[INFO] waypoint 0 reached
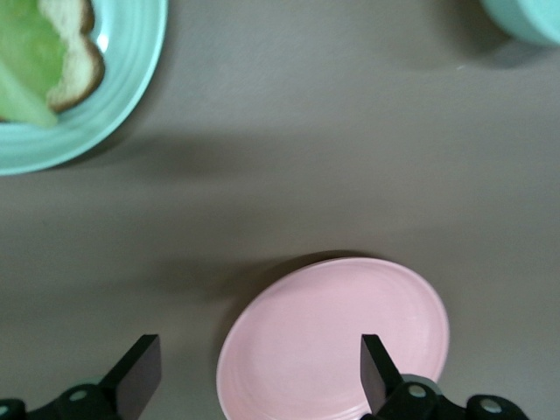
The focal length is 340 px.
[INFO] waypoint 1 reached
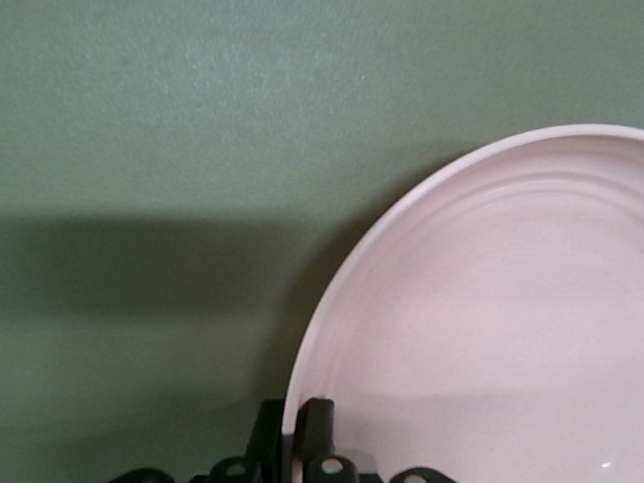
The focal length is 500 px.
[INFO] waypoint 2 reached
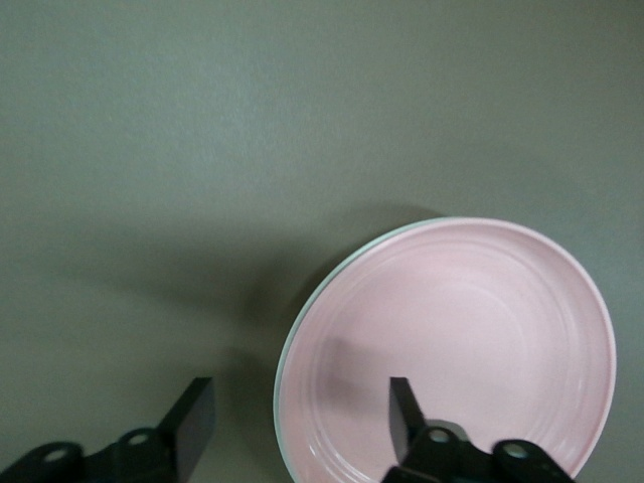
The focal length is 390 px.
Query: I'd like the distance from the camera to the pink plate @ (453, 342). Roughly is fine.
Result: 23 centimetres
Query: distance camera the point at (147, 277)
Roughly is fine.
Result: 20 centimetres
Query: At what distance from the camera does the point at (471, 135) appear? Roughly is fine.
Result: 23 centimetres
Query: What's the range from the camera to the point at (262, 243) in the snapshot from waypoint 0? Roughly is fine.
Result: 26 centimetres
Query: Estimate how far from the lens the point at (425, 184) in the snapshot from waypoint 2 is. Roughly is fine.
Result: 23 centimetres
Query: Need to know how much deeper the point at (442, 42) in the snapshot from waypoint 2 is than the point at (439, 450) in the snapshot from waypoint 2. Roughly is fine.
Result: 11 centimetres
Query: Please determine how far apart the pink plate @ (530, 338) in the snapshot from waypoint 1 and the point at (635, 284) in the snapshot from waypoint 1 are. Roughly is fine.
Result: 4 centimetres
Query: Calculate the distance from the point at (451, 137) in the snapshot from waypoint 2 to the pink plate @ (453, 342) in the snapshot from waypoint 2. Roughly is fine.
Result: 12 centimetres
